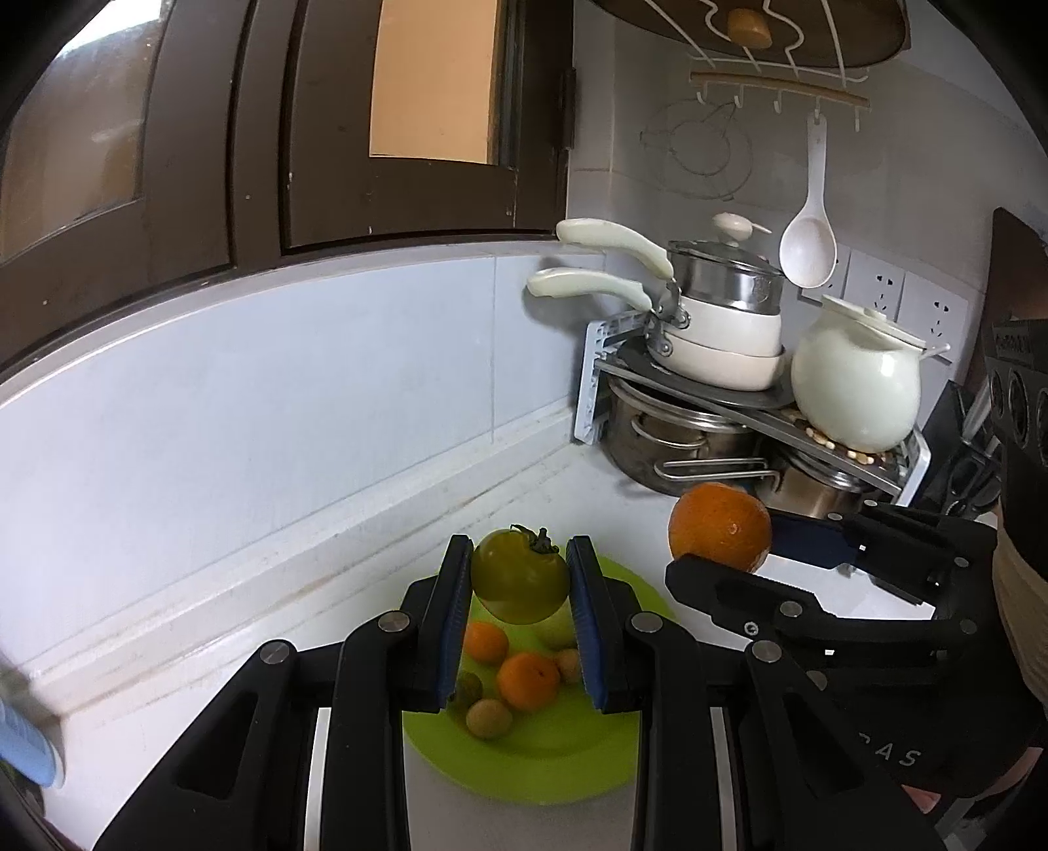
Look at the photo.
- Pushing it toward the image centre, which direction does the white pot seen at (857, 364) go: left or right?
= left
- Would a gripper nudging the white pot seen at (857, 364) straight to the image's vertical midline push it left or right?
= left
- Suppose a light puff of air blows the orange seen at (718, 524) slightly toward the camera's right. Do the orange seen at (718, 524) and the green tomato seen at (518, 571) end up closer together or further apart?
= further apart
